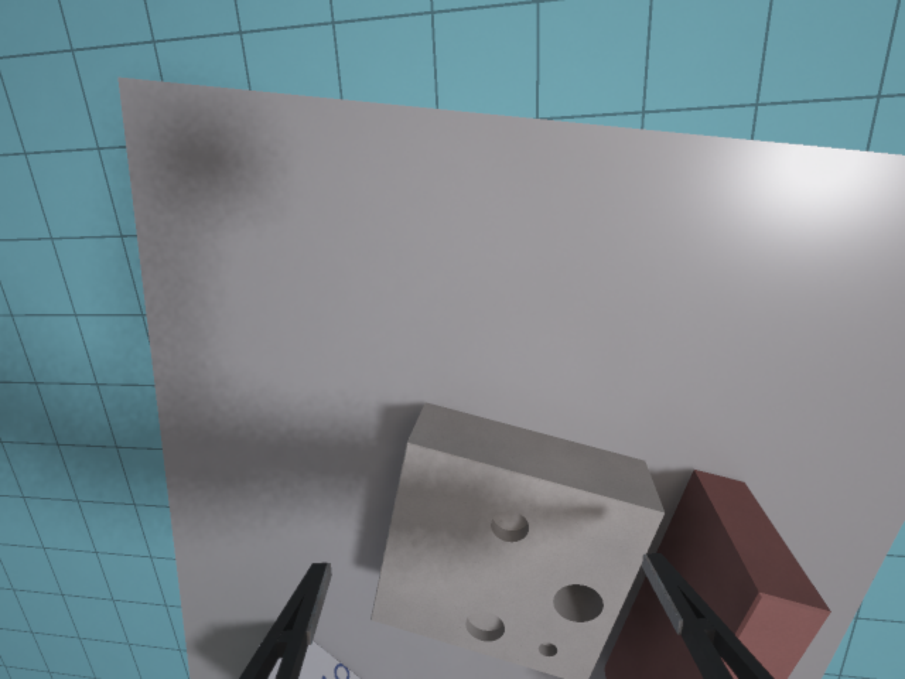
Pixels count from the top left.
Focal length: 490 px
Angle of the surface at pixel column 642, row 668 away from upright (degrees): 0
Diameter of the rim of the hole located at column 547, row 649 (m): 0.008
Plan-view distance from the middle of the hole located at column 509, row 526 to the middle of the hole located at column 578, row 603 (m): 0.042
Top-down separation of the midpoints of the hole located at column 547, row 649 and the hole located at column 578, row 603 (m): 0.027
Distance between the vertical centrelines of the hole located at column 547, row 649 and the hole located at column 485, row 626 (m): 0.026
